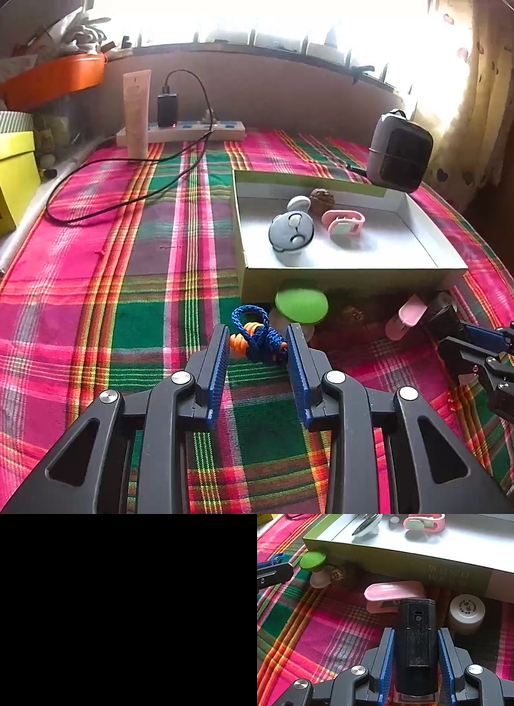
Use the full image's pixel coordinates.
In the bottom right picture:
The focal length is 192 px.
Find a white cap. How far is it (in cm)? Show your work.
Location: (467, 609)
Edges: (448, 611), (483, 618)
Size in pixels = √((483 − 448)² + (618 − 611)²) = 36 px
Real size ≈ 2.6 cm
Depth = focal length × real size ÷ size in pixels = 192 × 2.6 ÷ 36 = 13.9 cm
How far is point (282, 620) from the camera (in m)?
0.165
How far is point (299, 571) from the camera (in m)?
0.213
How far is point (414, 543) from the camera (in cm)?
21.7
